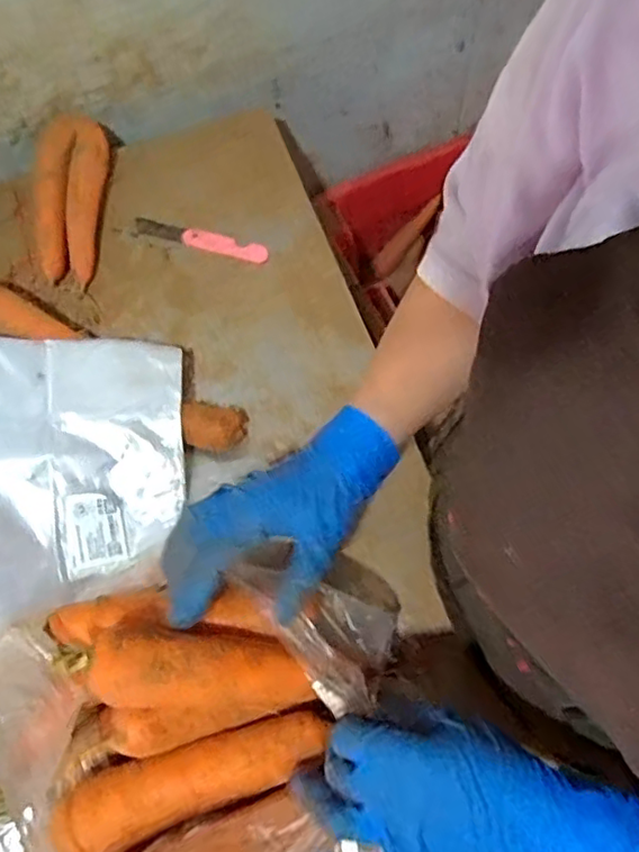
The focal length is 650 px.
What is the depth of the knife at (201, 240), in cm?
66.0
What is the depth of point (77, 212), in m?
0.65
